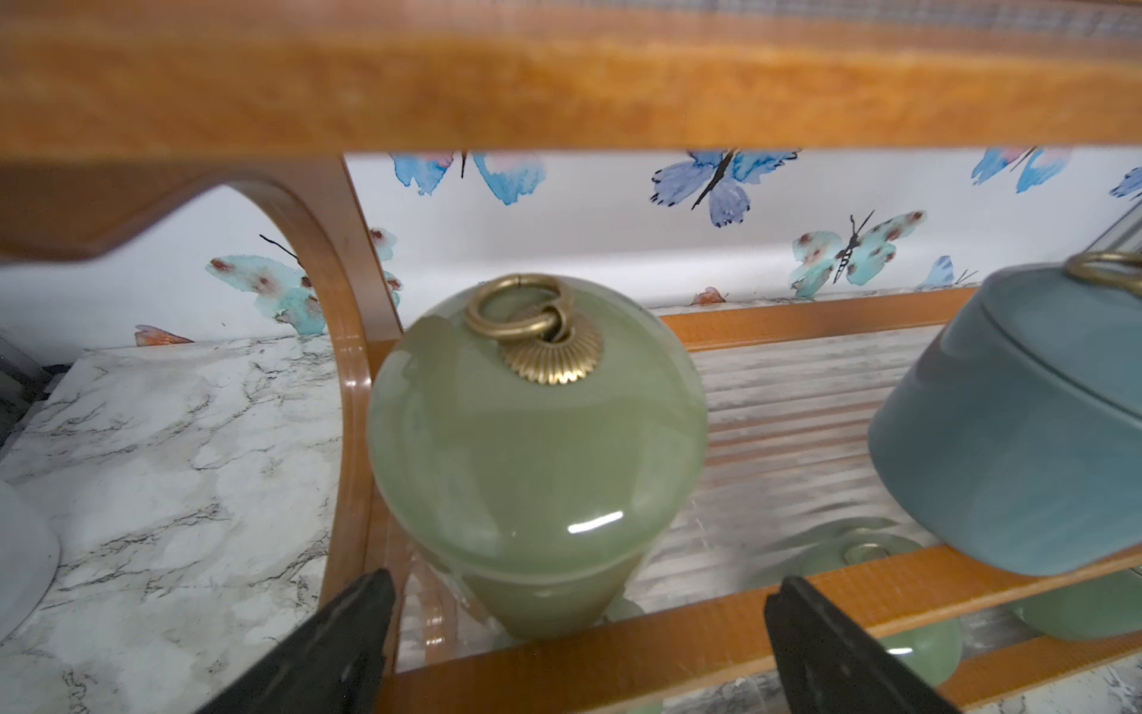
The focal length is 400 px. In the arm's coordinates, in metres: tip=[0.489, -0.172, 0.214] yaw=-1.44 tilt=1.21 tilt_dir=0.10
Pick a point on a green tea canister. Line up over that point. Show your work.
Green tea canister: pixel (536, 446)
Going straight down, the gripper lands at: (577, 590)
Error right in the picture ≈ -0.010 m
Error up in the picture ≈ 0.012 m
Picture right, in the arm's axes = (cos(yaw), sin(yaw)) = (cos(-1.44), sin(-1.44)) = (0.130, -0.991)
Picture up, in the arm's axes = (-sin(yaw), cos(yaw)) = (0.991, 0.130)
Move = error right × picture right + error up × picture up = -0.010 × (0.130, -0.991) + 0.012 × (0.991, 0.130) = (0.011, 0.011) m
New position = tip + move = (0.489, -0.172) + (0.011, 0.011) = (0.500, -0.161) m
Distance to move = √(0.011² + 0.011²) = 0.016 m
Already lined up (within 0.02 m)? 0.016 < 0.02, so yes
